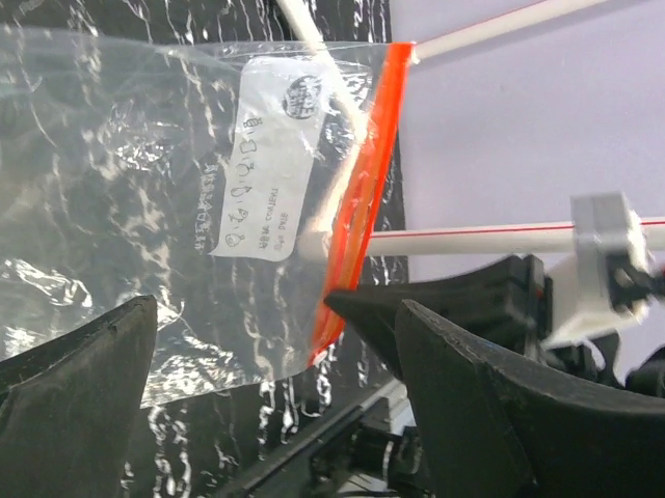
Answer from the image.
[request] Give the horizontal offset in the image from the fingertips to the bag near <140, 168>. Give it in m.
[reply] 0.113 m left
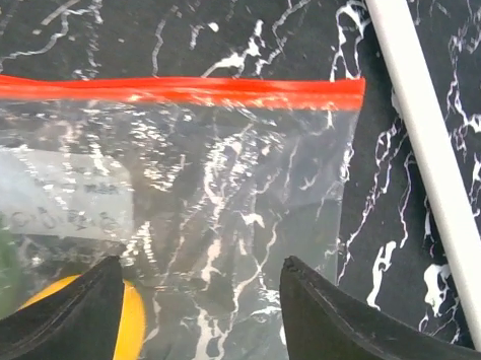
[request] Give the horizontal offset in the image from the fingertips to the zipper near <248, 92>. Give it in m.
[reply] 0.033 m right
